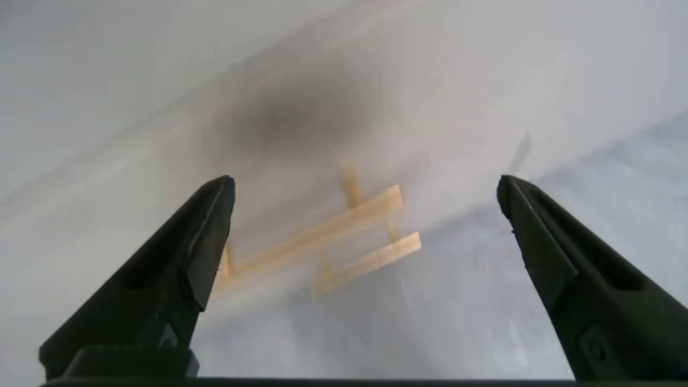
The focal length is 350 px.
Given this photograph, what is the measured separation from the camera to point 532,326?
22.71 inches

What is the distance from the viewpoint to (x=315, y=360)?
2.177ft

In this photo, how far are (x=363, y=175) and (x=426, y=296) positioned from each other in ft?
1.506

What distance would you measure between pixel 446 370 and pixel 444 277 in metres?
0.156

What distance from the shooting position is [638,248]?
0.545 metres

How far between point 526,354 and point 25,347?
2.117 feet

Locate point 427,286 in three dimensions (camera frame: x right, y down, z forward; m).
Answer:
(0.156, 0.167, 0.626)

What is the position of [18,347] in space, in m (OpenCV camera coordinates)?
(-0.238, 0.114, 0.258)

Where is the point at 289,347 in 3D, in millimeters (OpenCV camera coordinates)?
(-99, 303, 684)

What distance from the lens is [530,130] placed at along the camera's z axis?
0.913ft

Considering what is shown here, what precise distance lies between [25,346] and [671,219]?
2.673 feet

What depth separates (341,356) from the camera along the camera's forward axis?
651mm

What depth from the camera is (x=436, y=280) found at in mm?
624

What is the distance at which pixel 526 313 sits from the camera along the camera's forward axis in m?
0.581

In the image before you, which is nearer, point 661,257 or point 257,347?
point 661,257

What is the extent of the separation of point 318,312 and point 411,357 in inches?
7.40

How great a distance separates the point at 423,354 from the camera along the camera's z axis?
24.06 inches

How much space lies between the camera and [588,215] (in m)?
0.543

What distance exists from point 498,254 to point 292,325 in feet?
1.340
